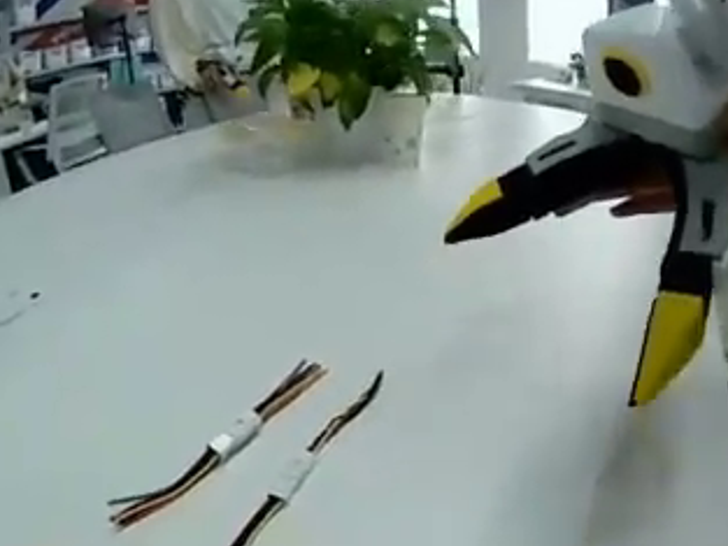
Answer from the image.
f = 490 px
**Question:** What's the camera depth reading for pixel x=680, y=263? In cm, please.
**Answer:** 17.9

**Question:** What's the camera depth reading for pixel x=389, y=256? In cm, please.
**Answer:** 46.8

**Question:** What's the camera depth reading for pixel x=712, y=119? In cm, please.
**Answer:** 17.8

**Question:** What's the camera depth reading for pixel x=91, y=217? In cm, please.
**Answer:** 63.6

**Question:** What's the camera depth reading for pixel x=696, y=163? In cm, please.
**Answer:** 20.0

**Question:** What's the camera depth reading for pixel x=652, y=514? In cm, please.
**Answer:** 19.9

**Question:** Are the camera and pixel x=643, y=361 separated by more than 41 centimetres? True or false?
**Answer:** false

